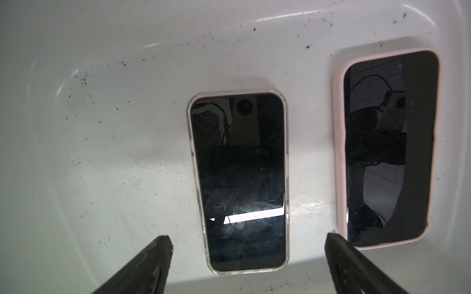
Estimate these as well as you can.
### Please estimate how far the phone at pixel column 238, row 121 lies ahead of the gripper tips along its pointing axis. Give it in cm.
5.9 cm.

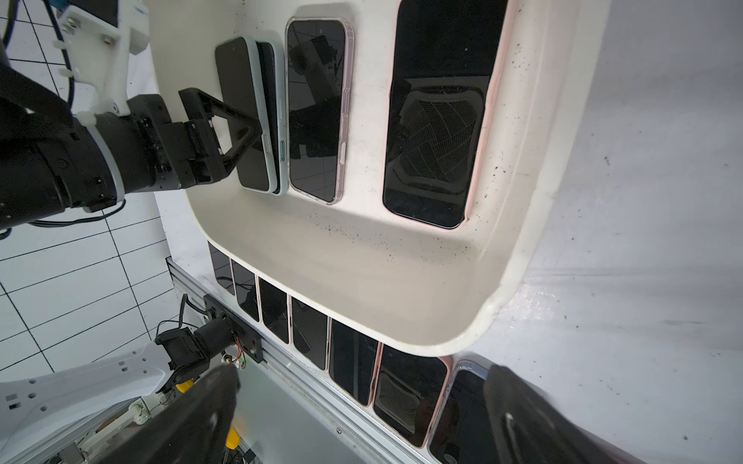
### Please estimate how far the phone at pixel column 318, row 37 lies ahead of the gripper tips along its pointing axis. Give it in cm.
20.6 cm.

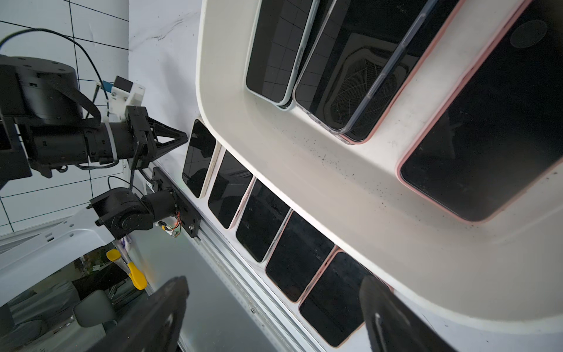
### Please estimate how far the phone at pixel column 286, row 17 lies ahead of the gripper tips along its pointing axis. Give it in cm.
21.1 cm.

